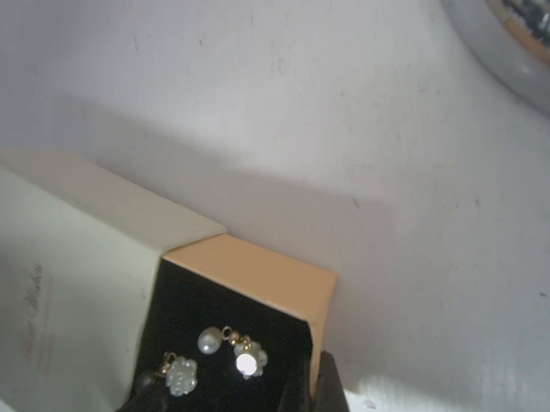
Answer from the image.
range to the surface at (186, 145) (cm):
12
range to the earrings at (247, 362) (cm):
9
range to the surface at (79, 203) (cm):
10
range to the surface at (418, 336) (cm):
9
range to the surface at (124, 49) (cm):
13
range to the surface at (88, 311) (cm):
9
